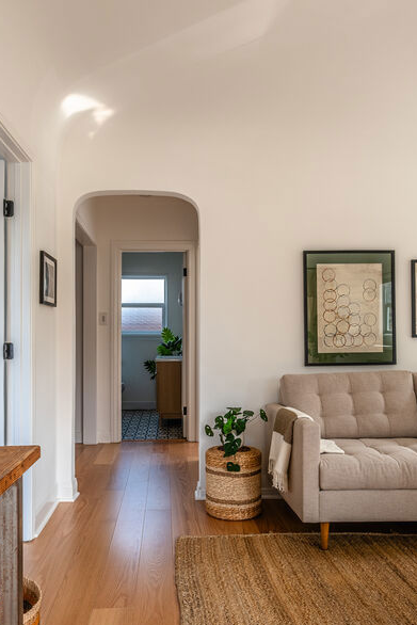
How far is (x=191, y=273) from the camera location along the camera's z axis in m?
5.29

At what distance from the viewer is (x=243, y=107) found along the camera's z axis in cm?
331

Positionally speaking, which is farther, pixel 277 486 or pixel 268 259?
pixel 268 259

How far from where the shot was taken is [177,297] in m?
7.89

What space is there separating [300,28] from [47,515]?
2.95m

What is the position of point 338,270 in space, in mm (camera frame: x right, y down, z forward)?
(891, -287, 3593)

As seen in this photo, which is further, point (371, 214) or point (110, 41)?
point (371, 214)

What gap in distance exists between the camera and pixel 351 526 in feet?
9.74

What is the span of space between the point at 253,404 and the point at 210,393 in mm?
302

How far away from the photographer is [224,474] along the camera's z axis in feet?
9.99

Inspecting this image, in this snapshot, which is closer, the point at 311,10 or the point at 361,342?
the point at 311,10

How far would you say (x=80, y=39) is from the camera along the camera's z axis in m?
2.55

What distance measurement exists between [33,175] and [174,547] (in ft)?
6.96

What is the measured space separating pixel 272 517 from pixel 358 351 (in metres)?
1.26

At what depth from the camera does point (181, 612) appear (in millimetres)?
1970

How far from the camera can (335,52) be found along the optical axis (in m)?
2.71

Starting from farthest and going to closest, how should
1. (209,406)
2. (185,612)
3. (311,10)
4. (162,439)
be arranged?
1. (162,439)
2. (209,406)
3. (311,10)
4. (185,612)

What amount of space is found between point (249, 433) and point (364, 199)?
5.90ft

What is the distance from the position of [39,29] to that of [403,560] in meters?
3.02

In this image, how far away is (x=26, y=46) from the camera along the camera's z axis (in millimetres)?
2440

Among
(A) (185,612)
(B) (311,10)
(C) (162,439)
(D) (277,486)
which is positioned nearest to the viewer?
(A) (185,612)

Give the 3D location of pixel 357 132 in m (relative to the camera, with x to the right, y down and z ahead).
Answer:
(1.01, -1.22, 3.59)

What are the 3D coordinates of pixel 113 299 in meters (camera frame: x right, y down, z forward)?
(-0.95, -0.13, 5.21)
